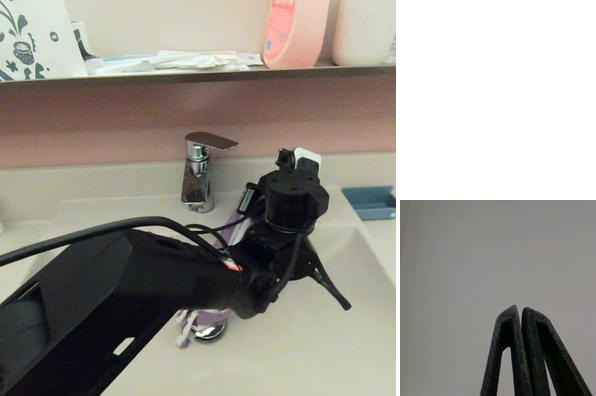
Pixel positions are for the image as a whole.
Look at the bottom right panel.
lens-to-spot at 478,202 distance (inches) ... 13.1
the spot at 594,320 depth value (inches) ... 9.2
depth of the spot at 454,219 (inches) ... 12.5
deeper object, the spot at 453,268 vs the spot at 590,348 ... spot at 453,268
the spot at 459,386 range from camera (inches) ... 8.0
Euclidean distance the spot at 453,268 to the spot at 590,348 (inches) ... 4.8
